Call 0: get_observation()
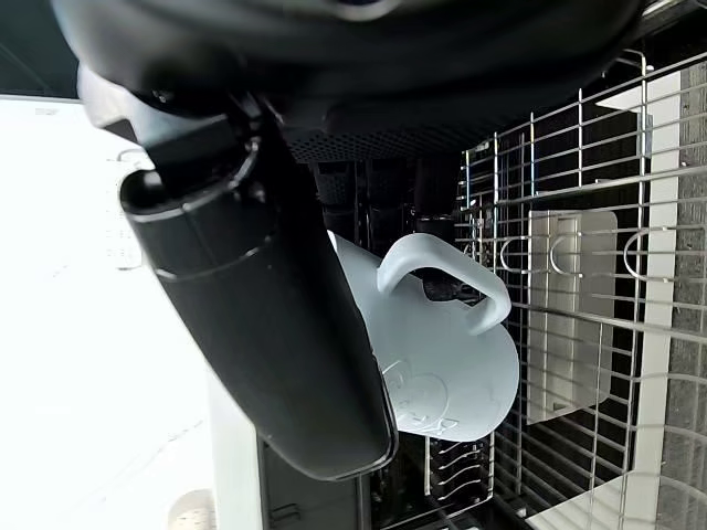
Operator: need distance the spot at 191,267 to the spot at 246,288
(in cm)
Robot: Looks like 1.0 cm.
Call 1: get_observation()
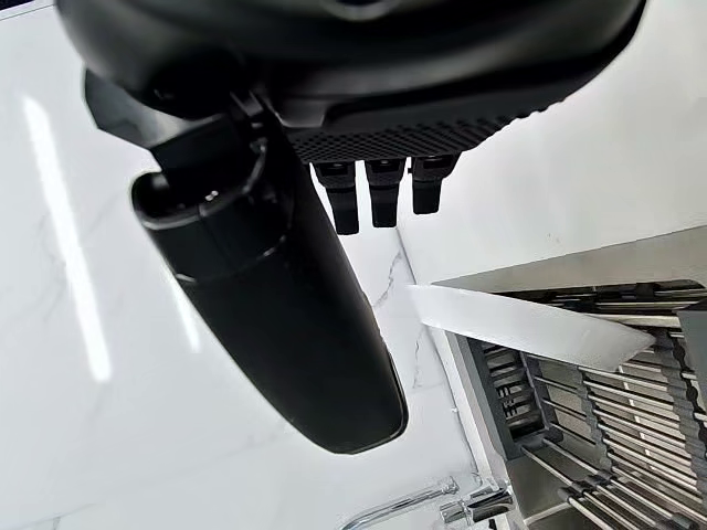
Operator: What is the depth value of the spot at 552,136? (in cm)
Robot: 21.8 cm, roughly.
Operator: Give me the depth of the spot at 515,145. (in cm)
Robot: Its depth is about 25.7 cm.
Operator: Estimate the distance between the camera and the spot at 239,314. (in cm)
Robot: 6.7 cm or so.
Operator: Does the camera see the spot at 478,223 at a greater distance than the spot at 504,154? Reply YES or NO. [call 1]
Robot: YES.
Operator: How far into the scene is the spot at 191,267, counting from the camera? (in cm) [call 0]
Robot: Looks like 6.1 cm.
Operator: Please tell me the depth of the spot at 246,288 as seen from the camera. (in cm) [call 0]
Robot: Approximately 6.4 cm.
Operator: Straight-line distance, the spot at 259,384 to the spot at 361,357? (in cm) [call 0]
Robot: Best guess: 2.5 cm.
